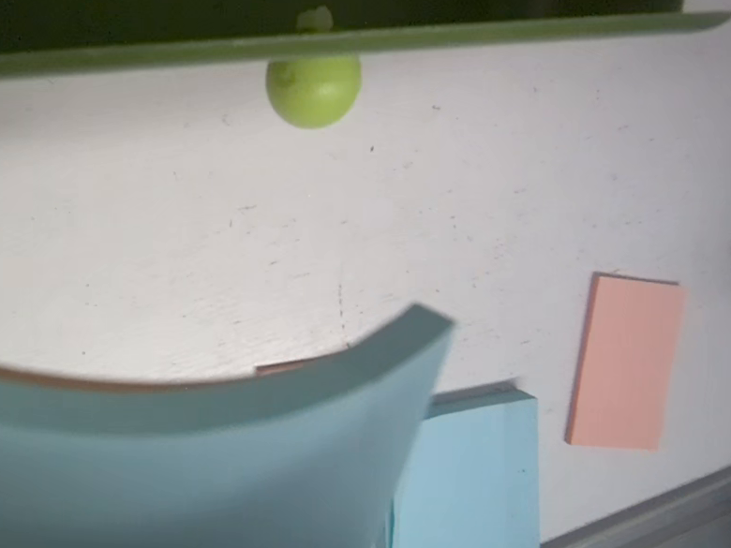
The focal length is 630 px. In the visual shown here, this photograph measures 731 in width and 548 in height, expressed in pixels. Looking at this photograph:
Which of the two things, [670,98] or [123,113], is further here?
[670,98]

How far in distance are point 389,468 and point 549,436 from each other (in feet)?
0.97

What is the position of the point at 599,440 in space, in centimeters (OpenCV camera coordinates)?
(10.3, 7.4, 36.6)

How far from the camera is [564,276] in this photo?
0.34 metres

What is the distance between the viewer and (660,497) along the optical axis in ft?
1.29

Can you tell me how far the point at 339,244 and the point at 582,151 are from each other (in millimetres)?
125

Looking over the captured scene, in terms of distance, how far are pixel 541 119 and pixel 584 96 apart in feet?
0.08

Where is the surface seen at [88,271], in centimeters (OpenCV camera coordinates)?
(-10.6, 0.0, 22.8)

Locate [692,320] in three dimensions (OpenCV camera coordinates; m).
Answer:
(0.148, 0.020, 0.386)

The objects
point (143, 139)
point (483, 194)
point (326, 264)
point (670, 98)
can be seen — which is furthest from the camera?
point (670, 98)

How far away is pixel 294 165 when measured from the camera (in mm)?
266

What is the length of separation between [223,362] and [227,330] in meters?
0.01

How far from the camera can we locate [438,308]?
0.31m

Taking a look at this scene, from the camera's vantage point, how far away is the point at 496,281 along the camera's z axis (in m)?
0.33

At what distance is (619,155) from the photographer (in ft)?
1.14

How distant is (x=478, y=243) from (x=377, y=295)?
0.05 m

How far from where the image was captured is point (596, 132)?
0.34 metres

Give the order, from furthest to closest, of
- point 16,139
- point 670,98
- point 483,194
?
point 670,98, point 483,194, point 16,139

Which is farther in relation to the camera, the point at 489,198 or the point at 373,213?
the point at 489,198

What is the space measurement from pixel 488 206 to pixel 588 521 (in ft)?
0.53

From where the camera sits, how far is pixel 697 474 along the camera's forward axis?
40.3 centimetres

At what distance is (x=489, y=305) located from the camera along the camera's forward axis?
1.066ft

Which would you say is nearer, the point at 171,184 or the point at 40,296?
the point at 40,296
